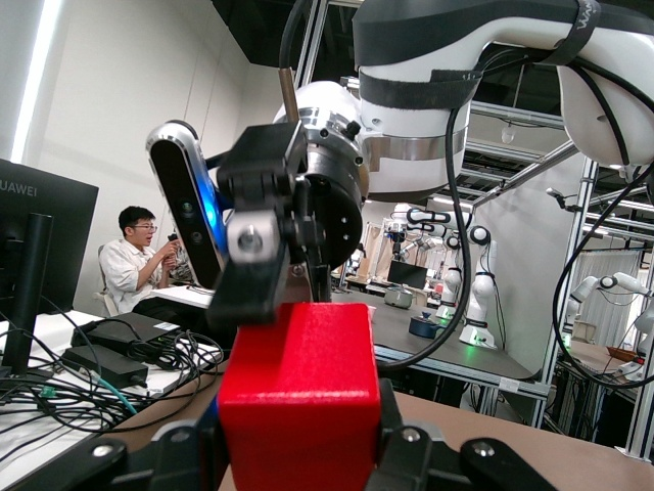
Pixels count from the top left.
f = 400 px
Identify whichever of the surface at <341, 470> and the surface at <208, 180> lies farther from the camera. the surface at <208, 180>
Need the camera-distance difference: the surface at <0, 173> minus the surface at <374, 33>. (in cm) 45.4 centimeters
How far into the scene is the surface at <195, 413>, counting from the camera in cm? 80.2 centimeters
